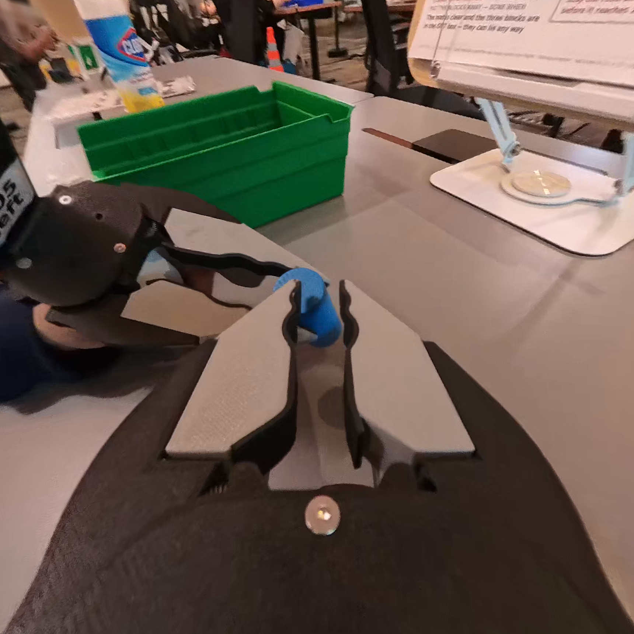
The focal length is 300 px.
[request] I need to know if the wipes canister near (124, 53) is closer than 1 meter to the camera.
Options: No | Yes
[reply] Yes
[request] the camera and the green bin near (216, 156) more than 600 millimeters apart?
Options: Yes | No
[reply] No
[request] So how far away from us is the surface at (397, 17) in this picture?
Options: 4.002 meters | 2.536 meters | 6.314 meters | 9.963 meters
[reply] 2.536 meters
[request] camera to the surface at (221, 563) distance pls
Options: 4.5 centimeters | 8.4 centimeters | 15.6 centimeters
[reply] 4.5 centimeters
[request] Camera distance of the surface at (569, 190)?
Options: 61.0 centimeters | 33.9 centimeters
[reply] 33.9 centimeters
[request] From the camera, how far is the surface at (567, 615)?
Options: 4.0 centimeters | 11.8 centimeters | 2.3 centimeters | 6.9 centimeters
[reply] 4.0 centimeters
